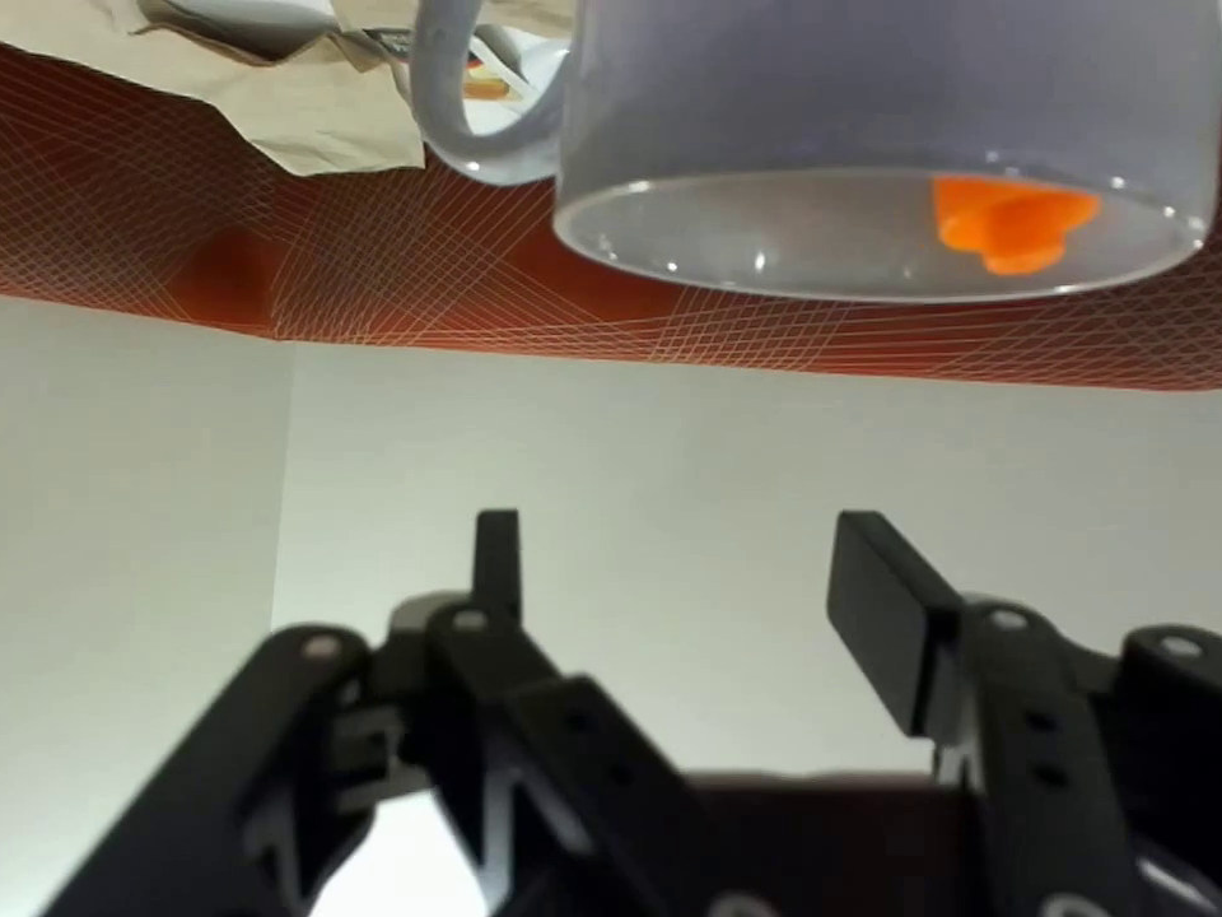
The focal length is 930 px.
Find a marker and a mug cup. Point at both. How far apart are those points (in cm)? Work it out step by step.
Marker: at (1012, 227), depth ≈ 13.2 cm
Mug cup: at (866, 89), depth ≈ 11.2 cm
Difference across the image ≈ 3.1 cm
Depth difference = 13.2 − 11.2 = 2.0 cm
Total distance = √(difference across the image² + depth difference²) = √(3.1² + 2.0²) = 3.7 cm
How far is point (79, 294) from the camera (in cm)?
119.6
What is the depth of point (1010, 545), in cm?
119.5
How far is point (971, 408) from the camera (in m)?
1.197
